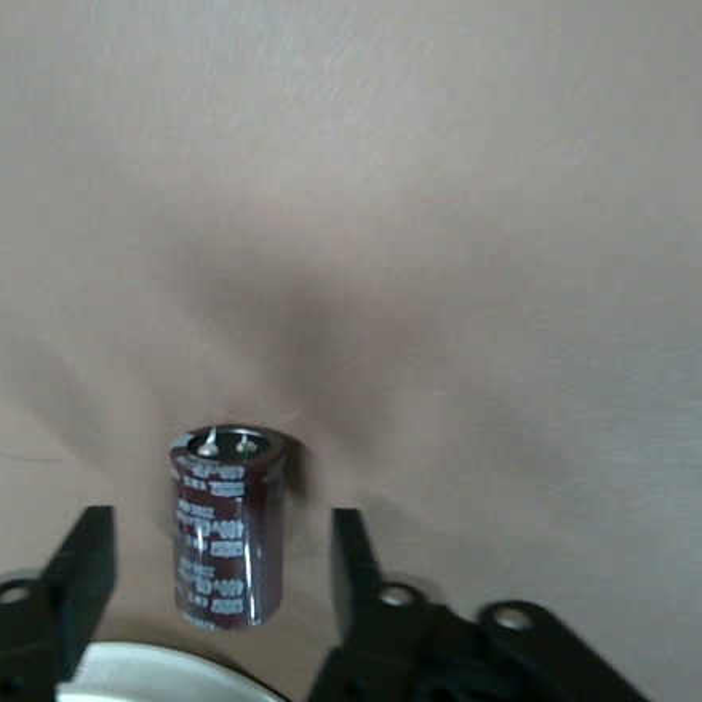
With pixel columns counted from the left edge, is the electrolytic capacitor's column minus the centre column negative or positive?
negative
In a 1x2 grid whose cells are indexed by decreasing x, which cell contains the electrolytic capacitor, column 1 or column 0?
column 1
